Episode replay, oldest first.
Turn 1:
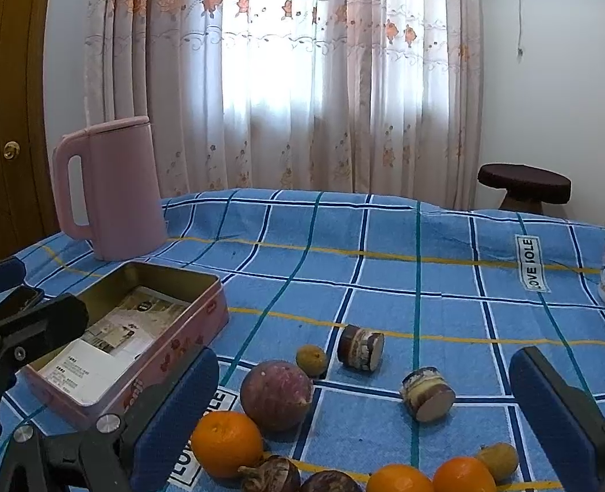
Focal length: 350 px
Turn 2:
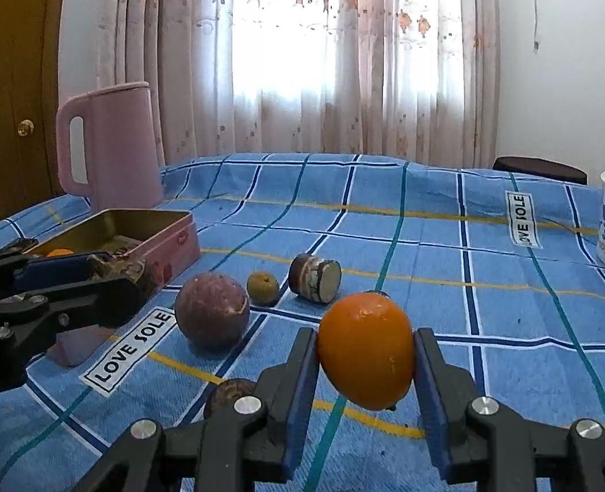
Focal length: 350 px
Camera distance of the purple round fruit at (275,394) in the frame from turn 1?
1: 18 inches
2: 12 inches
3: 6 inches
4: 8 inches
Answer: 4
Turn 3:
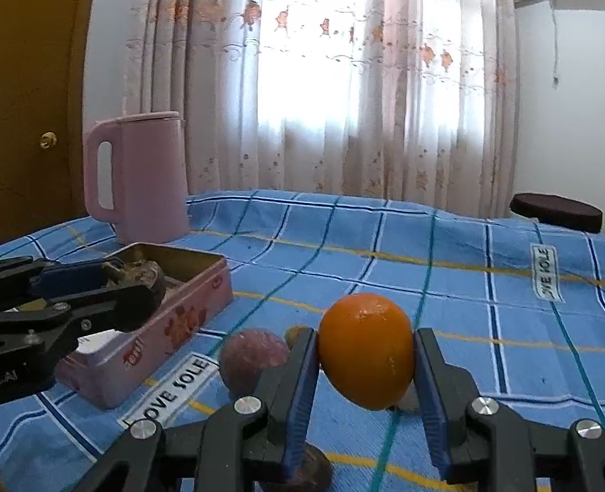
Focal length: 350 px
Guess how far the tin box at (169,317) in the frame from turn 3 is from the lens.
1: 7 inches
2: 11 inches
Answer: 2
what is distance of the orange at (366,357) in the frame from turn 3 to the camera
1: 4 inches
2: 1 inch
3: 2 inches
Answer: 1
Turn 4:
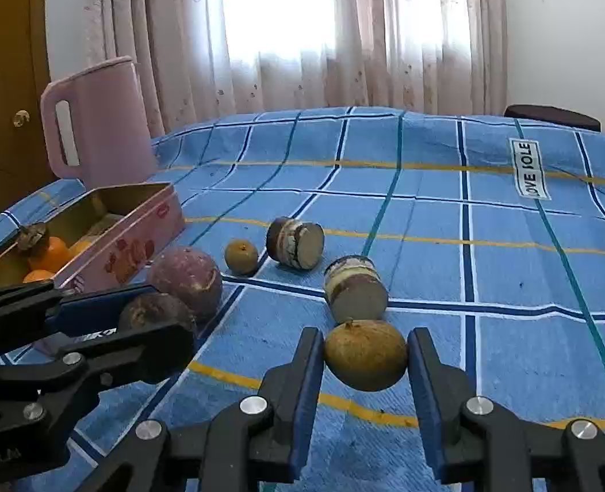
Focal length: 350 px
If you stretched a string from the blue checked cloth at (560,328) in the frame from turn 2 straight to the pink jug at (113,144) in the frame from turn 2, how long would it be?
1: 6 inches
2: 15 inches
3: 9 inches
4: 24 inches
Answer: 4
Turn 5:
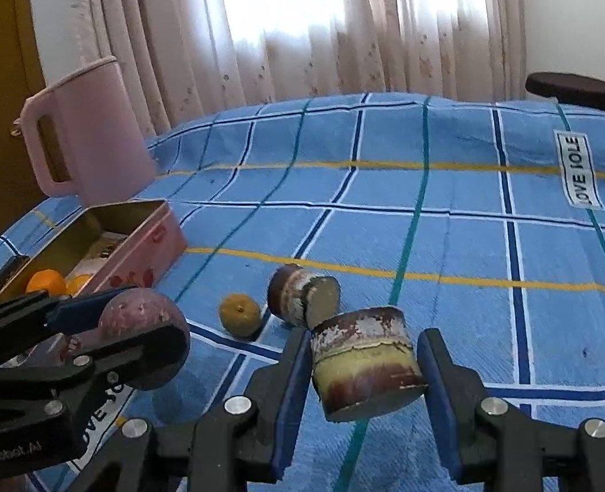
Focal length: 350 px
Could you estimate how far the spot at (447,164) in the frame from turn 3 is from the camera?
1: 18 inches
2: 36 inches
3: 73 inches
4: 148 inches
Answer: 3
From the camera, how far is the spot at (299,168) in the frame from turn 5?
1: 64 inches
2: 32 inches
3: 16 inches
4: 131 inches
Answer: 3
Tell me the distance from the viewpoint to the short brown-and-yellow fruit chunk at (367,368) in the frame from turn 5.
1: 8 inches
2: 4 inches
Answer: 2
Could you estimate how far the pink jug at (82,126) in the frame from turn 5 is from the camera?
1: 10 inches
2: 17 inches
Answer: 2
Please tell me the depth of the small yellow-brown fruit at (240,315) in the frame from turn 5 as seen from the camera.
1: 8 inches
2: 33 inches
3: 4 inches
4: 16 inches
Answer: 1
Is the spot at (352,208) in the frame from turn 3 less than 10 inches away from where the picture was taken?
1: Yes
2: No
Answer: 2
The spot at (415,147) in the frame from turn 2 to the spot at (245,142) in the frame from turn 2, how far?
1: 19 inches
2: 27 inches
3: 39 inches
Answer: 3
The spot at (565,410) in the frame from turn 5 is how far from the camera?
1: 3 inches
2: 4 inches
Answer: 2
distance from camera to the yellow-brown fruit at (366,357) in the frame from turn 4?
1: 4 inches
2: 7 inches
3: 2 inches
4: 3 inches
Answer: 1
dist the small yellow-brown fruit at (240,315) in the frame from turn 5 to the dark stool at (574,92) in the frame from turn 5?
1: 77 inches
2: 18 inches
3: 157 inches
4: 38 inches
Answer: 1
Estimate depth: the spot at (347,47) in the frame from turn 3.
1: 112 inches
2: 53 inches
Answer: 2
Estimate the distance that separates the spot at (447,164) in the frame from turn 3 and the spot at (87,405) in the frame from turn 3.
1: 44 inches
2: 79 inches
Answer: 2
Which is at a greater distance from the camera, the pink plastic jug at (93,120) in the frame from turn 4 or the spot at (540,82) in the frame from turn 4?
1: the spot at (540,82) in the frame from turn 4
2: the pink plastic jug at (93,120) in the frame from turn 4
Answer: 1
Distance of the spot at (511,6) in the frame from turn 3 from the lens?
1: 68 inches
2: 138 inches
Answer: 1
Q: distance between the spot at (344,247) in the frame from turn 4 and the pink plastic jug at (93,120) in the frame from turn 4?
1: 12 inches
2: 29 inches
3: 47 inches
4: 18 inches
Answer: 4
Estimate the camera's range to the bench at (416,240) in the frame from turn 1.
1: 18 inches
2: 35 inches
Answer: 1
